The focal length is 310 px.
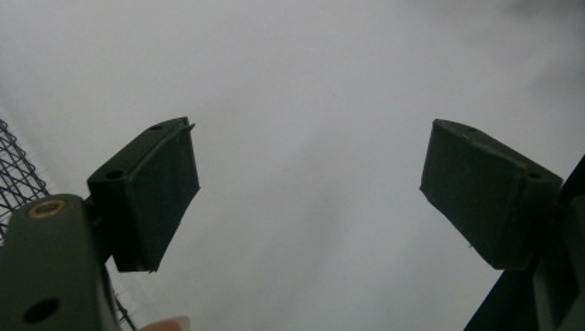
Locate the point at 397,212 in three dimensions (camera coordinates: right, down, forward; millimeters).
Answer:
(63, 28, 183)

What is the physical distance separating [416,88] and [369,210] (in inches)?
4.06

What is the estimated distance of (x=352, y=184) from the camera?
0.621ft

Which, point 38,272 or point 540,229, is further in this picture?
point 540,229

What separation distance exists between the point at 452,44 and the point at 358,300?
21.1 centimetres

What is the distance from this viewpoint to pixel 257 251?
169 mm

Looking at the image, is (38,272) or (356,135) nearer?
(38,272)

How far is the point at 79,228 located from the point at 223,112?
15.2 centimetres

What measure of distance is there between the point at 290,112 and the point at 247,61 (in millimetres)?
55

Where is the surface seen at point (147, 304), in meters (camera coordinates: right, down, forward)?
(-0.073, 0.071, 0.154)

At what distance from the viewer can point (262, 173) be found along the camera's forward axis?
189 mm

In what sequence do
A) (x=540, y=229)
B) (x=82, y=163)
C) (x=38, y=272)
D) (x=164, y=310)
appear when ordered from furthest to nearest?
1. (x=82, y=163)
2. (x=164, y=310)
3. (x=540, y=229)
4. (x=38, y=272)

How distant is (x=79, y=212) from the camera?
0.218ft

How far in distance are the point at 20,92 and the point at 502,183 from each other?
0.893 feet

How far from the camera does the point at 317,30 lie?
0.803ft

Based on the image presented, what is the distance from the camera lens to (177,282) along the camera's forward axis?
0.16 metres

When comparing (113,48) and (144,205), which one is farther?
(113,48)

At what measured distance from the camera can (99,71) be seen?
216mm

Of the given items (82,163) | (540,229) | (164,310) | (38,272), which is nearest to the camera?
(38,272)

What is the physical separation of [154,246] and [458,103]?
0.719 feet

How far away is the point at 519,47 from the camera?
0.25 m

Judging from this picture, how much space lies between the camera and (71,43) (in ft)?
0.74

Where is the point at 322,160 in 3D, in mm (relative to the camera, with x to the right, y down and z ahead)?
(19, -3, 195)
